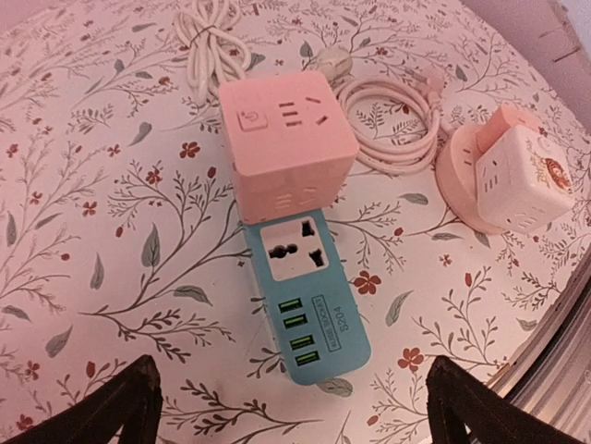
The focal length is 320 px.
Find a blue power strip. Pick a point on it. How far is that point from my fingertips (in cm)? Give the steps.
Where the fingertips would meet: pixel (293, 380), depth ≈ 9.3 cm
Blue power strip: pixel (320, 338), depth ≈ 16.4 cm
Ahead = object depth - fingertip depth = 16.4 - 9.3 = 7.1 cm
Right of the fingertips ≈ 1.5 cm
Down from the fingertips ≈ 1.3 cm
Straight-line distance = √(ahead² + right² + down²) = √(7.1² + 1.5² + 1.3²) = 7.4 cm
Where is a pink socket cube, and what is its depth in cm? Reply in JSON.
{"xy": [292, 142], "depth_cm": 14.0}
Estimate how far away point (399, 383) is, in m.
0.18
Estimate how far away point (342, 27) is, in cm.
33.2
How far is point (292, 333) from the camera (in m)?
0.16
